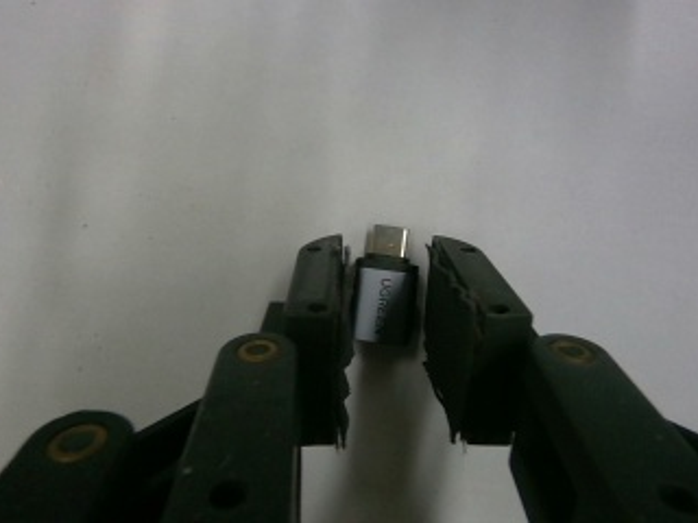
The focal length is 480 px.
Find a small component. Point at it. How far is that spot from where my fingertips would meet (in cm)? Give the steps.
Where the fingertips would meet: pixel (382, 293), depth ≈ 11.4 cm
Small component: pixel (384, 271), depth ≈ 9.3 cm
Ahead = object depth - fingertip depth = 9.3 - 11.4 = -2.1 cm
Right of the fingertips ≈ -0.1 cm
Down from the fingertips ≈ -0.6 cm
Straight-line distance = √(ahead² + right² + down²) = √((-2.1)² + (-0.1)² + (-0.6)²) = 2.2 cm
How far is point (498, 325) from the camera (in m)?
0.070
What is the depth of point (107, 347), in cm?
10.9
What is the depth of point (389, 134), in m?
0.116
